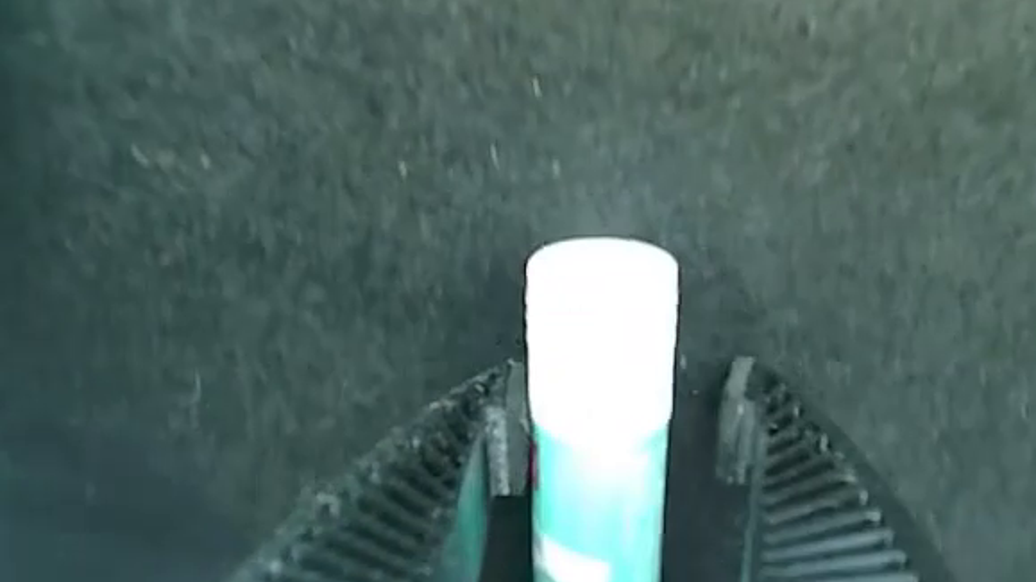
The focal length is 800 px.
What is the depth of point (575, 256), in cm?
10.8
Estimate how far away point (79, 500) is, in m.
0.136
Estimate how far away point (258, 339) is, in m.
0.126
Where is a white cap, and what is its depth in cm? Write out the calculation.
Pixel: (603, 316)
Endpoints: (526, 343), (675, 343)
Apparent size = 675 - 526 = 149 px
Real size: about 2.1 cm
Distance = focal length * real size / apparent size = 800 * 2.1 / 149 = 11.3 cm
